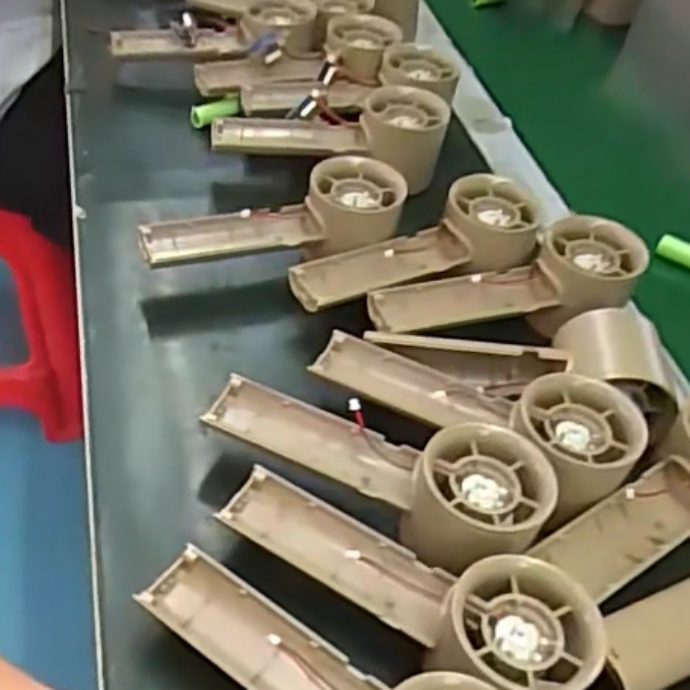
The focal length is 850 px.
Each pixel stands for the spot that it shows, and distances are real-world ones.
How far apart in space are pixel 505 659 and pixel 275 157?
1.265 feet

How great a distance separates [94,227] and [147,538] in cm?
24.9

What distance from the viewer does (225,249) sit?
50.3 centimetres

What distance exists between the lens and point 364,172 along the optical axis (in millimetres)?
525

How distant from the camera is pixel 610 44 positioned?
99.0 cm

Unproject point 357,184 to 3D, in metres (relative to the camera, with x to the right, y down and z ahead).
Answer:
(0.007, -0.097, 0.523)

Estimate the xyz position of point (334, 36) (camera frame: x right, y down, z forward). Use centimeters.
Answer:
(-0.9, -22.9, 64.6)

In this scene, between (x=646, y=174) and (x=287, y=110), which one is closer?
(x=287, y=110)

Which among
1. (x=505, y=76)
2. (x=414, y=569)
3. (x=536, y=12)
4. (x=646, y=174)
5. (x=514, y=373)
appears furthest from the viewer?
(x=646, y=174)

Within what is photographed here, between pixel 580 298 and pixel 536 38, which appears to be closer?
pixel 580 298

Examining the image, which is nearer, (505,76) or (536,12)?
(536,12)

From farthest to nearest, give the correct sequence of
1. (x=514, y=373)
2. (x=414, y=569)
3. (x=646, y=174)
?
(x=646, y=174)
(x=514, y=373)
(x=414, y=569)

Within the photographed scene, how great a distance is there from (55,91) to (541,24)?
0.526 meters

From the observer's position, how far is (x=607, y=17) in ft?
3.034

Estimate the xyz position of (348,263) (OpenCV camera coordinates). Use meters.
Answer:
(0.001, -0.047, 0.500)

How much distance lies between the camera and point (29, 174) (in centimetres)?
100.2

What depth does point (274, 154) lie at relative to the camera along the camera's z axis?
0.592 meters

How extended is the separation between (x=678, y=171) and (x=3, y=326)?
4.495 feet

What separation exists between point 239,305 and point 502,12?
54.2 cm

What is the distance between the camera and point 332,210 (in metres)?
0.505

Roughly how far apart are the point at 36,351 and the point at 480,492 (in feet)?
3.477

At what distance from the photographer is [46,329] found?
48.75 inches

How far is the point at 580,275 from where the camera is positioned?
49.5 cm
